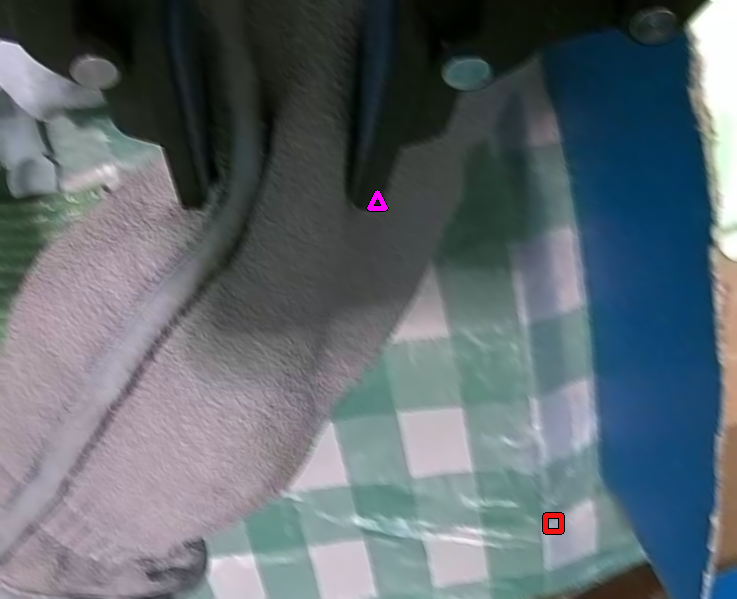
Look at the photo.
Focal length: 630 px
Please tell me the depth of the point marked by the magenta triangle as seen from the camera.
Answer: About 11.4 cm.
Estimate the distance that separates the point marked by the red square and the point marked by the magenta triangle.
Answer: Approximately 23.4 cm.
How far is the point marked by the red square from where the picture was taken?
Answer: Roughly 28.7 cm from the viewpoint.
